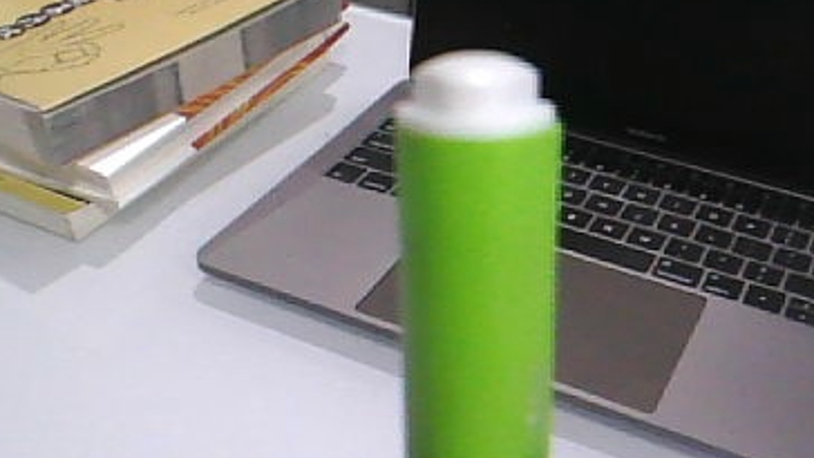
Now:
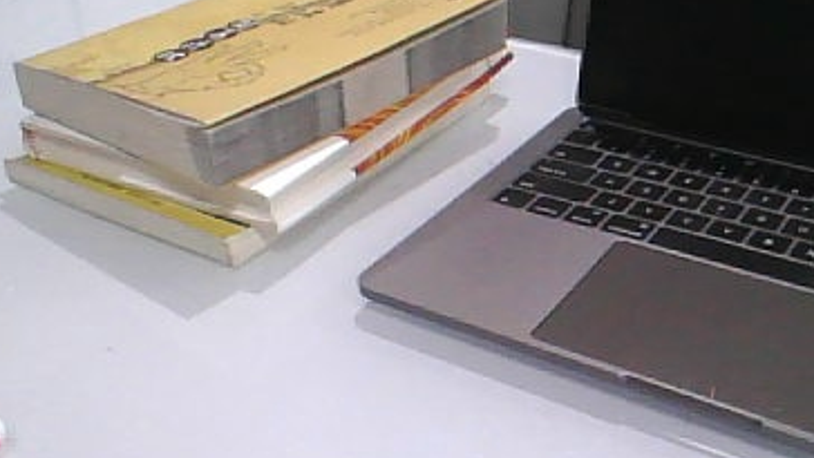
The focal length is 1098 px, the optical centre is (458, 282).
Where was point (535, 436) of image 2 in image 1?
[356, 402]
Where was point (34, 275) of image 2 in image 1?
out of view
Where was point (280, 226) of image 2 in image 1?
[121, 202]
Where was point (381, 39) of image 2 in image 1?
[216, 18]
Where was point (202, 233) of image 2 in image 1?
[43, 209]
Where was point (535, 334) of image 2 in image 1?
[359, 307]
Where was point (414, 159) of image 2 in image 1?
[254, 130]
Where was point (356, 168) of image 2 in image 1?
[195, 143]
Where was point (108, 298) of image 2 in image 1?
out of view
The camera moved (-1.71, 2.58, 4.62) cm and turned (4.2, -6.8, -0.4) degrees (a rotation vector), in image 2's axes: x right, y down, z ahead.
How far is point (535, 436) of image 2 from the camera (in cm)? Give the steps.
Match in image 1: (356, 402)
Lens distortion: small
Without the rotation = (356, 402) rotated by (-4.2, 6.8, 0.4) degrees = (485, 483)
Disparity in x = 485 - 535 = -50 px
Pixels from centre = 485 - 458 = 27 px
Depth = (focal length * move right - pixels from centre * move ahead) / disparity = (1098 * (-1.71) - 27 * 4.62) / (-50) = (-1877.58 - 124.74) / (-50) = -2002.32 / (-50) = 40.0 cm
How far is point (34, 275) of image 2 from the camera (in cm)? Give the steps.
Match in image 1: out of view, so can't triangulate
Depth ≈ 49.0 cm
